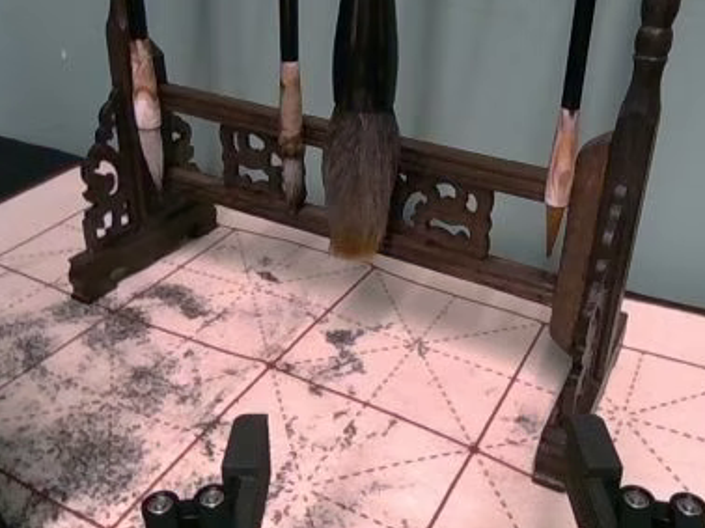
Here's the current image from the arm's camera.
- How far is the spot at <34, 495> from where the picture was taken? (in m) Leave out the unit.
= 0.284
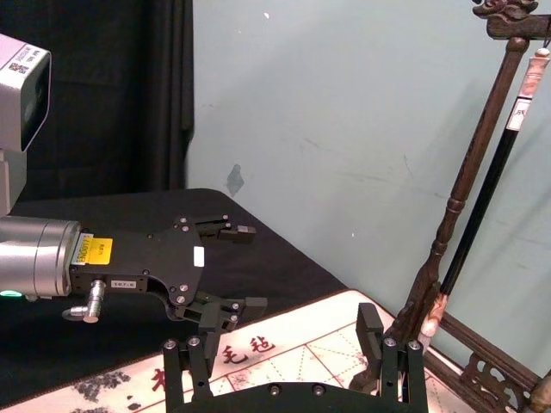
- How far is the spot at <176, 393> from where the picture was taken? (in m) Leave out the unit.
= 0.117
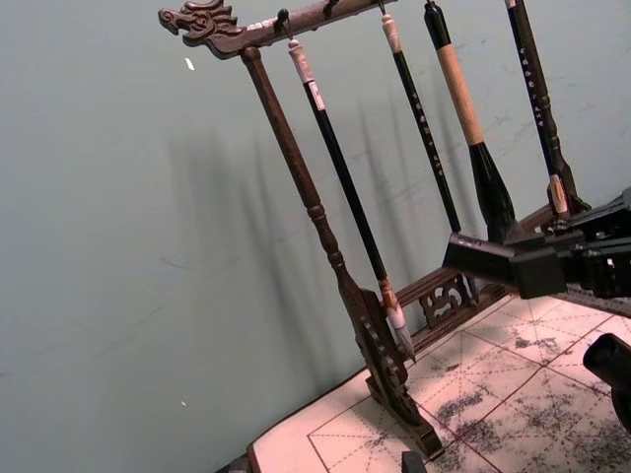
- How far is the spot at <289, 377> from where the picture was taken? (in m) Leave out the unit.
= 0.392
